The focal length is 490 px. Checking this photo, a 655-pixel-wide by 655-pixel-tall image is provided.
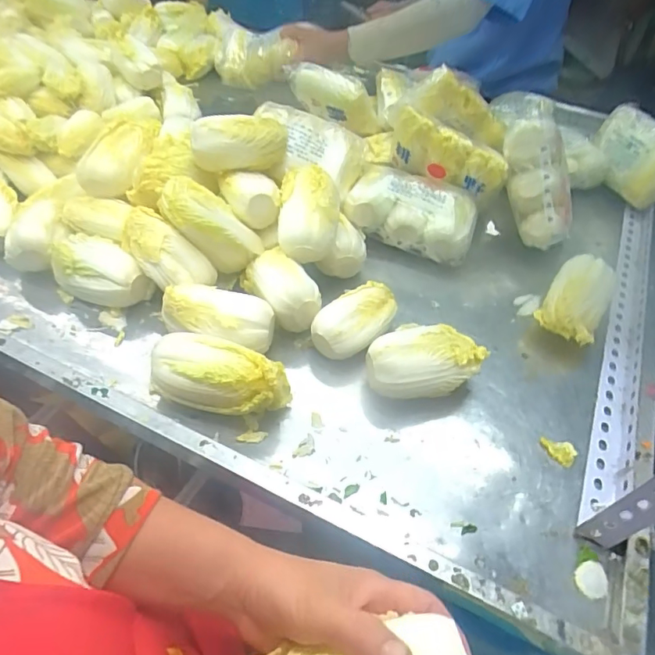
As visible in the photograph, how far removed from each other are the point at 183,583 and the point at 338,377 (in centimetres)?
31.6

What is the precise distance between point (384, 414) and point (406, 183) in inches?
14.63

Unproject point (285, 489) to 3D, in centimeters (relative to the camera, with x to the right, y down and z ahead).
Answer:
(-3.9, 15.1, 45.9)

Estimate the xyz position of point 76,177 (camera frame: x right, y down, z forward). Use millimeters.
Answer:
(-355, -211, 695)

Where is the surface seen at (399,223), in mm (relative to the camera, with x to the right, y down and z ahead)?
(104, -151, 712)

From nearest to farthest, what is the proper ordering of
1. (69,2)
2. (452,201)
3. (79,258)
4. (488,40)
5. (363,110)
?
(79,258), (452,201), (363,110), (488,40), (69,2)

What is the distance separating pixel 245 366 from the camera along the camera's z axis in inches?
19.69

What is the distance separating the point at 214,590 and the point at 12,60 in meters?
0.955

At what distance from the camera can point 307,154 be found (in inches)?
28.56

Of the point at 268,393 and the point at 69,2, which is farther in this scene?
the point at 69,2

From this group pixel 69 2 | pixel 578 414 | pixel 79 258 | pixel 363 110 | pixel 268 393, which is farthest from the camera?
pixel 69 2

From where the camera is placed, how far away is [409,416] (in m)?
0.555

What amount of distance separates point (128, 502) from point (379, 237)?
20.62 inches

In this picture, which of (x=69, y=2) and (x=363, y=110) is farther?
(x=69, y=2)

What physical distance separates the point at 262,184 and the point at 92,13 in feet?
3.162

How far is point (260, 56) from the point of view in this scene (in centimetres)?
92.2

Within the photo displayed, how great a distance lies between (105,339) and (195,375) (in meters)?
0.179

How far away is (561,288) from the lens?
1.981ft

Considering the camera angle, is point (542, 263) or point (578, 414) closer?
point (578, 414)

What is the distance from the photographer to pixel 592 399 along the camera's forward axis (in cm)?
56.7

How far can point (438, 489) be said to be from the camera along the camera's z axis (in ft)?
1.602

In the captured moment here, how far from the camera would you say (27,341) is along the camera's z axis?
59.1 centimetres

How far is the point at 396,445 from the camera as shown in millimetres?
523
